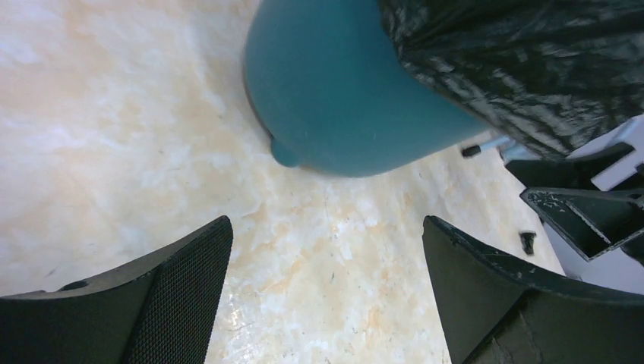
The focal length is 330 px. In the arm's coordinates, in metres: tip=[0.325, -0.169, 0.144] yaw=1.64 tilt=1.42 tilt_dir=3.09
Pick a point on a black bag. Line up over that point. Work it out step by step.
Black bag: pixel (535, 61)
Where the gripper would land: (220, 277)
Offset right in the picture ≈ 0.055 m
Offset up in the picture ≈ 0.066 m
Picture right, in the arm's axes = (cos(yaw), sin(yaw)) = (cos(1.64), sin(1.64)) = (-0.069, 0.998)
Picture up, in the arm's axes = (-sin(yaw), cos(yaw)) = (-0.998, -0.069)
Move = offset right × picture right + offset up × picture up = 0.055 × (-0.069, 0.998) + 0.066 × (-0.998, -0.069) = (-0.070, 0.050) m
Goal = tip + move = (0.325, -0.169) + (-0.070, 0.050) = (0.255, -0.119) m
Length of the move = √((-0.070)² + 0.050²) = 0.086 m
Lined up before the move (within 0.02 m)? 0.086 ≥ 0.02, so no
